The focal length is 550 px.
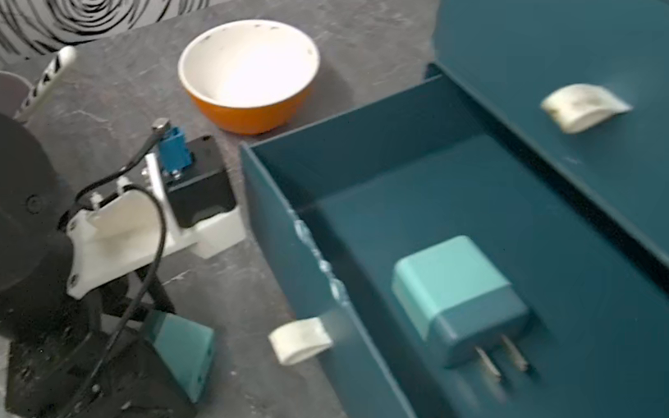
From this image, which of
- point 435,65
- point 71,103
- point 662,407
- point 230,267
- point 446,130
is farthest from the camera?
point 71,103

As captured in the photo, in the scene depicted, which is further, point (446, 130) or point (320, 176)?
point (446, 130)

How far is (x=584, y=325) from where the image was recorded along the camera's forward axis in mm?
293

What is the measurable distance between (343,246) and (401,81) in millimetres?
268

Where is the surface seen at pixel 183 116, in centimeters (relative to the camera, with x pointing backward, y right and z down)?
(-49.6, -14.2, -8.1)

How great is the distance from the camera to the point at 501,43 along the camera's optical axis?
261 millimetres

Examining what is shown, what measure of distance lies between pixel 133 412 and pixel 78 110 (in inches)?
12.64

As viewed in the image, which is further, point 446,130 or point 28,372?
point 446,130

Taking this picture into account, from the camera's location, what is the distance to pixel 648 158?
225mm

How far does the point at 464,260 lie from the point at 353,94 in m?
0.278

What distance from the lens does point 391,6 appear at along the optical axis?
626mm

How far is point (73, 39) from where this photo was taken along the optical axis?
625 mm

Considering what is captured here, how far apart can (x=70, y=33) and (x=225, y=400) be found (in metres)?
0.491

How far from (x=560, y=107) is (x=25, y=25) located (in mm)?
593

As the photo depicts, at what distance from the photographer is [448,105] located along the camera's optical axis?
0.333 m

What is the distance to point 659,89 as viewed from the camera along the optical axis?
213 millimetres

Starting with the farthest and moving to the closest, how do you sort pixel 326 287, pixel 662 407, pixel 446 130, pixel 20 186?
pixel 446 130 → pixel 662 407 → pixel 326 287 → pixel 20 186

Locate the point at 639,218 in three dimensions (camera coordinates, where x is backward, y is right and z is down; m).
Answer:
(-0.236, 0.107, 0.003)

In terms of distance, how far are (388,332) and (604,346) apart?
9.3 centimetres

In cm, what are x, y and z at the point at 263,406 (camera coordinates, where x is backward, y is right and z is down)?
(-33.2, -4.5, 11.1)

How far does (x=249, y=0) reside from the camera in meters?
0.629

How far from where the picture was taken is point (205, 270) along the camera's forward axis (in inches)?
15.34

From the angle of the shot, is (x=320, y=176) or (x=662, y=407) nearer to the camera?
(x=662, y=407)
